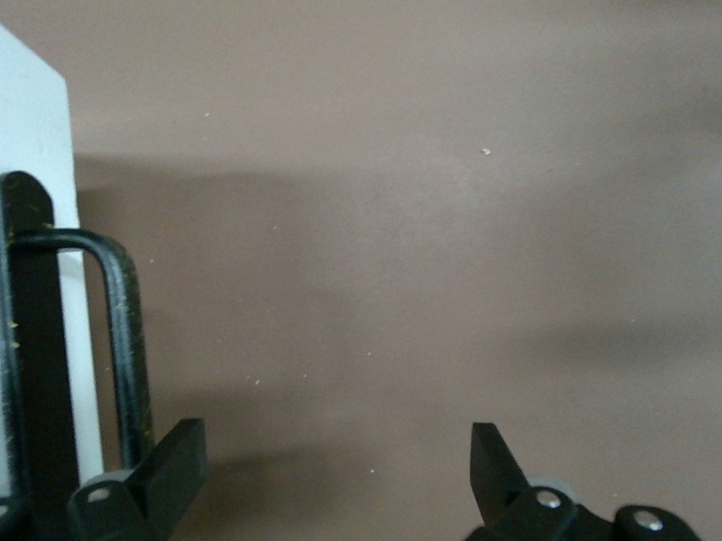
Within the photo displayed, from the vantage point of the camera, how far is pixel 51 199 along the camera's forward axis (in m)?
0.163

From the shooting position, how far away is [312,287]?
1.017ft

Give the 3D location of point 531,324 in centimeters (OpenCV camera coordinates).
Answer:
(12.1, 3.8, 31.7)

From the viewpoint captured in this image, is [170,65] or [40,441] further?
[170,65]

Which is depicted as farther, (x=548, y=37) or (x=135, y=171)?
(x=548, y=37)

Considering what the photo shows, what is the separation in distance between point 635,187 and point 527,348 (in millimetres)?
144

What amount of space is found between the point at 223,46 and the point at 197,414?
0.831 ft

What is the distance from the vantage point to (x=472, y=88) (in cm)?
32.6

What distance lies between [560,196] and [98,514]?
1.055 feet

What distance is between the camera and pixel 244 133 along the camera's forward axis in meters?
0.314

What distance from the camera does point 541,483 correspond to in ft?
1.012

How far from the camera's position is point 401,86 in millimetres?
323

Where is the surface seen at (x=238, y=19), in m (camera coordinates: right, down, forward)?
(-0.086, -0.176, 0.318)

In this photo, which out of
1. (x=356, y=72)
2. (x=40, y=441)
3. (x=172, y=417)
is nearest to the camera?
(x=40, y=441)

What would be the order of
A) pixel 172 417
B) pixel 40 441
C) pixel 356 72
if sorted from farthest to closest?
pixel 356 72 → pixel 172 417 → pixel 40 441

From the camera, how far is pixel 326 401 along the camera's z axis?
0.306 m

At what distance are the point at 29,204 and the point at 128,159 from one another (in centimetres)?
17.2

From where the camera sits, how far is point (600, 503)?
312mm

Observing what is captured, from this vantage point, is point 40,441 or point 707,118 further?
point 707,118

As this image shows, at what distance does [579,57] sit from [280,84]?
8.64 inches

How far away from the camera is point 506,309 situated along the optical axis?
1.040 ft

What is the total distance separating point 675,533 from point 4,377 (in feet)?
0.585

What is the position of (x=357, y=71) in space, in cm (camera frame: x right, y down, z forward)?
(-0.2, -14.1, 32.1)
